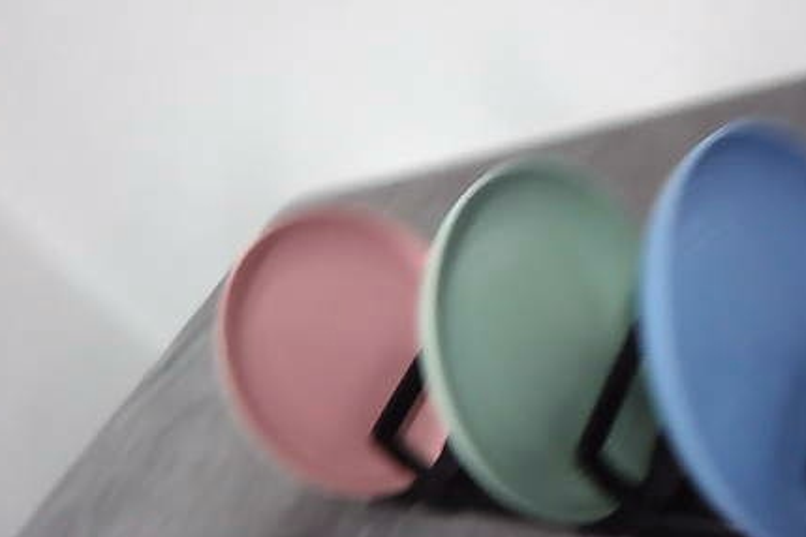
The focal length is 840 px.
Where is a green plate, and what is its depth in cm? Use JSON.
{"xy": [530, 273], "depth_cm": 46.2}
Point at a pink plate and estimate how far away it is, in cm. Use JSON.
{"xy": [318, 305], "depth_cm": 58.4}
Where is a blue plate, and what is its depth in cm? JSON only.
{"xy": [765, 269], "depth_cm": 40.8}
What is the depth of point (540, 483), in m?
0.45
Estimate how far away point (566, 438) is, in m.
0.47
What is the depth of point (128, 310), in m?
1.67
